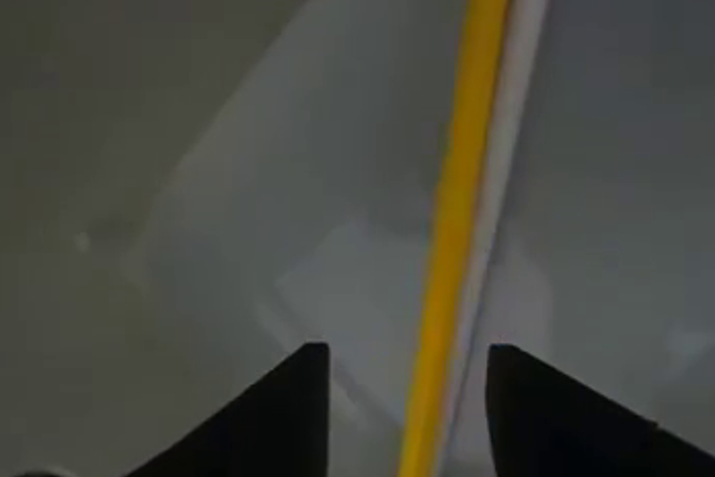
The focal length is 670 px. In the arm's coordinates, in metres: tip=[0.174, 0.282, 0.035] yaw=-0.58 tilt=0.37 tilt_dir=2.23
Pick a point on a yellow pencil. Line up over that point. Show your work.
Yellow pencil: at (457, 243)
Spot straight below the gripper: (476, 306)
Offset right in the picture ≈ -0.003 m
Offset up in the picture ≈ 0.014 m
Picture right, in the arm's axes = (cos(yaw), sin(yaw)) = (cos(-0.58), sin(-0.58)) = (0.836, -0.548)
Picture up, in the arm's axes = (-sin(yaw), cos(yaw)) = (0.548, 0.836)
Move = offset right · picture right + offset up · picture up = -0.003 · (0.836, -0.548) + 0.014 · (0.548, 0.836) = (0.005, 0.013) m
Target = tip + move = (0.174, 0.282) + (0.005, 0.013) = (0.179, 0.295) m
Distance to move = √(0.005² + 0.013²) = 0.014 m
Lined up already (within 0.02 m)? 0.014 < 0.02, so yes
